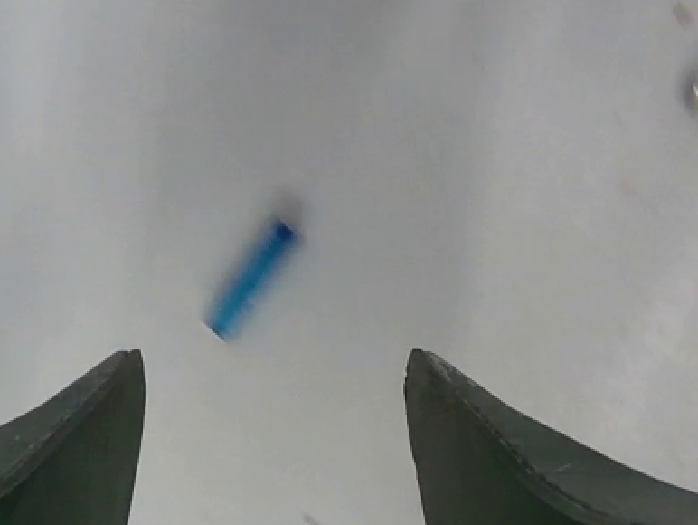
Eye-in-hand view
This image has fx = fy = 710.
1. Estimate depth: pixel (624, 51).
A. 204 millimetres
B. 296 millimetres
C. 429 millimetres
A.
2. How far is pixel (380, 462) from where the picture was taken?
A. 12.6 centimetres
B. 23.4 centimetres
B.
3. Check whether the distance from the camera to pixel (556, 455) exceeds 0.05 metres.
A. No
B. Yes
B.
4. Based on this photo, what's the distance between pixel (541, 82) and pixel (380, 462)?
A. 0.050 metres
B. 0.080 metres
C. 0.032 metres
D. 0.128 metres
D.
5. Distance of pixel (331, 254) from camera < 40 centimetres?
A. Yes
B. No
A.
